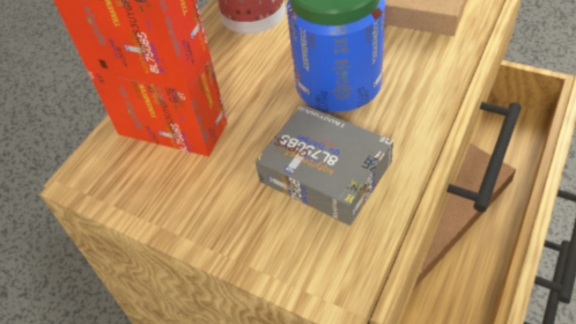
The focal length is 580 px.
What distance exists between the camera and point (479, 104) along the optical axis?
55.7cm

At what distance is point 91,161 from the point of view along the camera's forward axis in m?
0.499

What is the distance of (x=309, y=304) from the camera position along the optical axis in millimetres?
401

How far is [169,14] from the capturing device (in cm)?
37.6

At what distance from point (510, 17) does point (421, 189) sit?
0.248 m

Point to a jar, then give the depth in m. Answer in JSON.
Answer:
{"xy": [337, 34], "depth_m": 0.432}

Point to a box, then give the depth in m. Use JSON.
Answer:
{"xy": [139, 36], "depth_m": 0.395}

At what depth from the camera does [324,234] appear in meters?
0.434

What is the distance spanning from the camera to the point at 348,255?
0.422 m

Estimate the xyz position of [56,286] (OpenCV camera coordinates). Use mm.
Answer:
(-359, 192, 883)

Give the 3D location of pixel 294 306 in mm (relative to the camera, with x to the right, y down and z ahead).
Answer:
(4, 98, 401)

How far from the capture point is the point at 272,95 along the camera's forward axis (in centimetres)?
52.7

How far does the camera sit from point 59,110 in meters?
1.123
